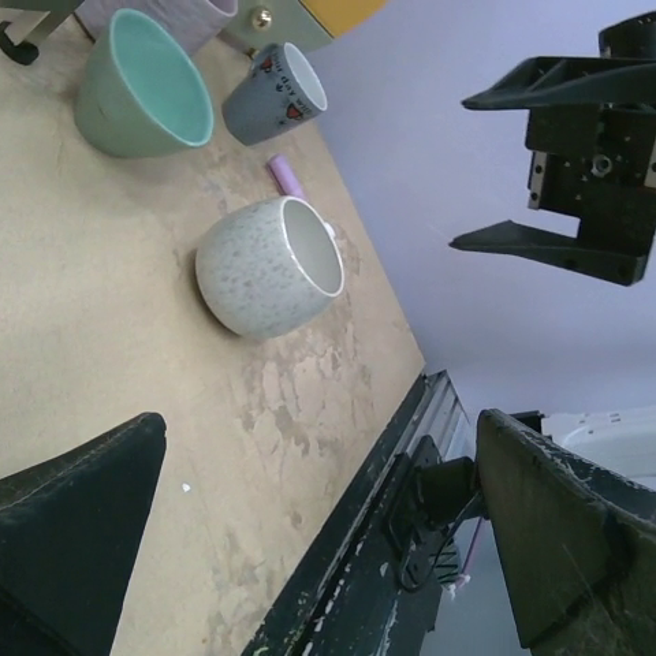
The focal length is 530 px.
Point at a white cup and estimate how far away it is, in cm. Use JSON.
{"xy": [269, 272], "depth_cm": 34.7}
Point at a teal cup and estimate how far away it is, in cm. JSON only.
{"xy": [137, 115], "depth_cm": 30.8}
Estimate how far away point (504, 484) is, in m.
0.123
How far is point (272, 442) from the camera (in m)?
0.399
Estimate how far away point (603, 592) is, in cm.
7.7
